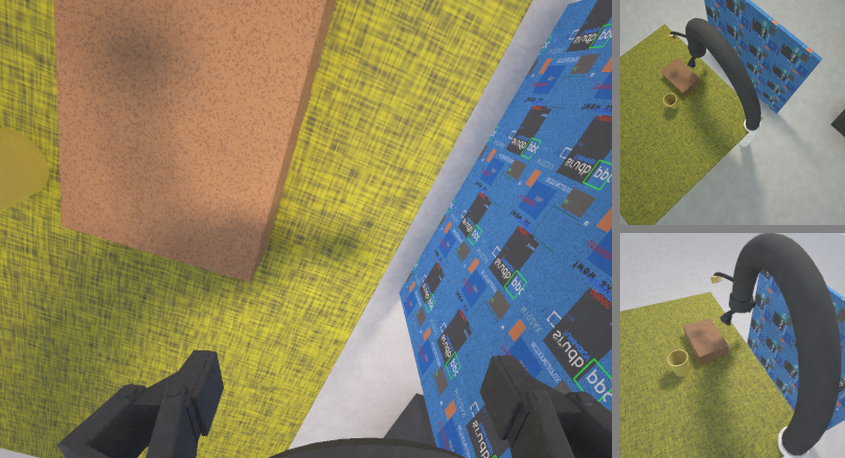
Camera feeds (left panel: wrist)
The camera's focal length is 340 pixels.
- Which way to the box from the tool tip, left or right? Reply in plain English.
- Should be left.
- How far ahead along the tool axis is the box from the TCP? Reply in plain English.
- About 4.0 in, forward only.
